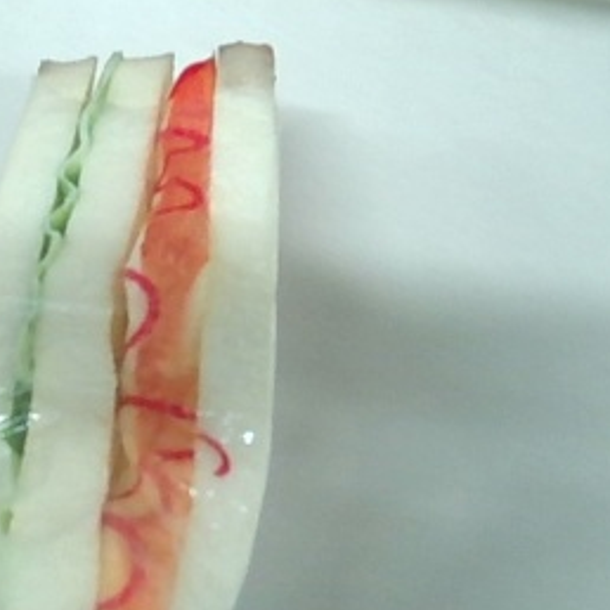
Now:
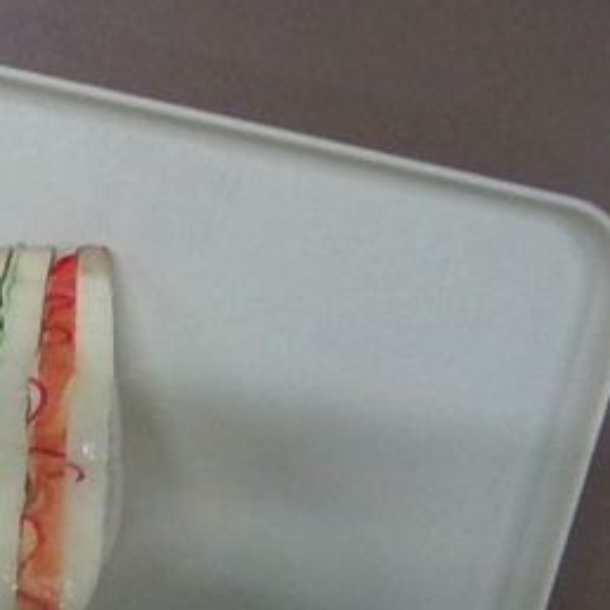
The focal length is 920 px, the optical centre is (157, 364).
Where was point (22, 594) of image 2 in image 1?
moved
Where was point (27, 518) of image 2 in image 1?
moved
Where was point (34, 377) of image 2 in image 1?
moved
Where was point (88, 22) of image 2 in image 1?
out of view
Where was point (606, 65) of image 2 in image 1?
out of view
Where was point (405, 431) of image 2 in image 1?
out of view
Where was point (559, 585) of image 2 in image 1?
out of view
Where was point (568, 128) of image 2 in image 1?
out of view
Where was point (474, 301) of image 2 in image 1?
out of view
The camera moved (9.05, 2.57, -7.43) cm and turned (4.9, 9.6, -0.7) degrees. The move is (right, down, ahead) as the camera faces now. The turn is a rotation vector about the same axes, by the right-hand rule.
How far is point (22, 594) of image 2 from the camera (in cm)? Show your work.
Same point in image 1: it moved, so can't triangulate
Estimated depth: about 24.1 cm
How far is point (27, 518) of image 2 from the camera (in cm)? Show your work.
Same point in image 1: it moved, so can't triangulate
Estimated depth: about 24.8 cm
